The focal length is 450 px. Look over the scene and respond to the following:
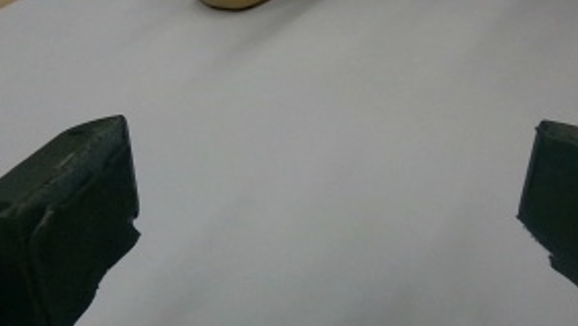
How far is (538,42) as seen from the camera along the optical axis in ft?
0.710

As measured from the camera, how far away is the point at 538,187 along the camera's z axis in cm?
9.1

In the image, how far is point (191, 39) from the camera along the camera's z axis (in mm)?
276

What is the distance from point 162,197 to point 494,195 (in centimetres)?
13.0

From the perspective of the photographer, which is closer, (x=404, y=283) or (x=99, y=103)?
(x=404, y=283)

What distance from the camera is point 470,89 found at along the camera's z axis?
0.659ft

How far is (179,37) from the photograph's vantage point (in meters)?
0.281

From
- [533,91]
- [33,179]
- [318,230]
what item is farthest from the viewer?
[533,91]

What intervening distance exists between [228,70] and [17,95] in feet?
0.427

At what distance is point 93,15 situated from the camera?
330 mm

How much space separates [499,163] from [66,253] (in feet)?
0.498

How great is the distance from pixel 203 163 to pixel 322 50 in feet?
0.314

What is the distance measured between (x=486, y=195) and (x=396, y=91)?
0.231ft

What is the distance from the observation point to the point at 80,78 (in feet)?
0.876

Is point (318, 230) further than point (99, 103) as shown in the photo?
No

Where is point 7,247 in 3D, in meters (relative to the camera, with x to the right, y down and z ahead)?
(-0.040, 0.012, 0.063)

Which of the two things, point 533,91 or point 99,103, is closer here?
point 533,91

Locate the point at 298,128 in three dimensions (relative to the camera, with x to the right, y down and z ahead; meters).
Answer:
(0.004, -0.016, 0.202)

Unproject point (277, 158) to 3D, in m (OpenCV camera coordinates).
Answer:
(-0.005, -0.002, 0.191)

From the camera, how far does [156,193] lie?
0.189 m

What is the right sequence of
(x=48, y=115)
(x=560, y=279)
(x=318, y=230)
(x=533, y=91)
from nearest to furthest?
(x=560, y=279) < (x=318, y=230) < (x=533, y=91) < (x=48, y=115)

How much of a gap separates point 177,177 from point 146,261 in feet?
0.136

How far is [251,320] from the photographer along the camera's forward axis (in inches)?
5.58
